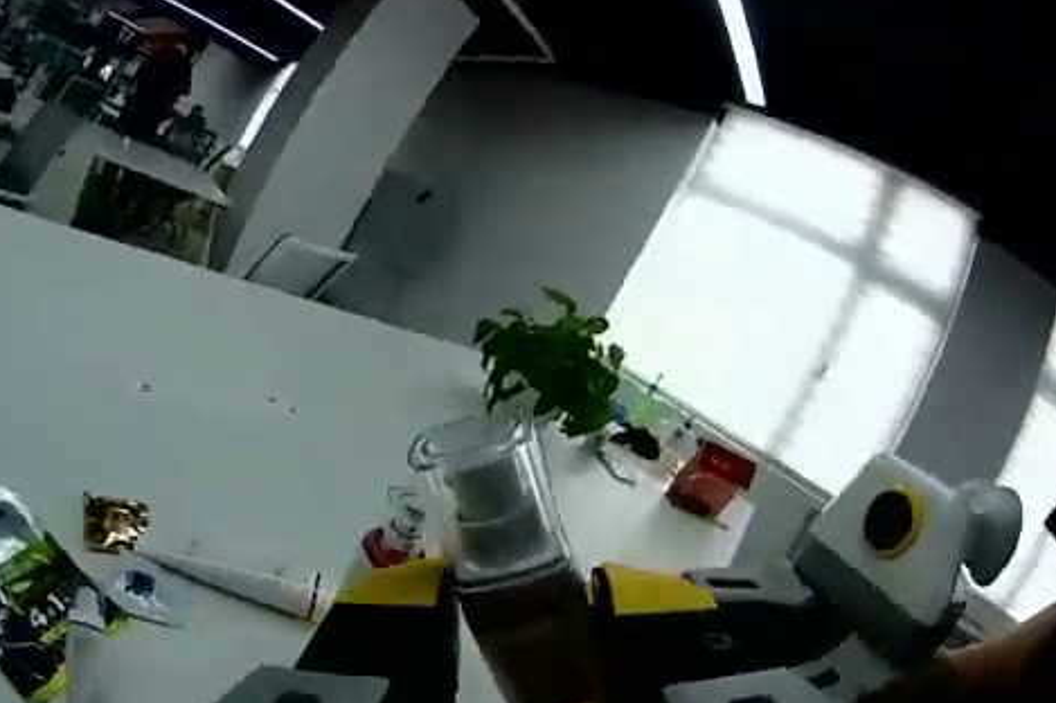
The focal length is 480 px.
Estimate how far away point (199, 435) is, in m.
0.44
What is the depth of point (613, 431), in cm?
131.7
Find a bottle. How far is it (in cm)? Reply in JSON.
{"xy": [505, 577], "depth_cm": 9.4}
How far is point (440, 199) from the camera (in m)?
3.46
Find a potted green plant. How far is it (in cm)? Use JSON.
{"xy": [550, 359], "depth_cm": 105.3}
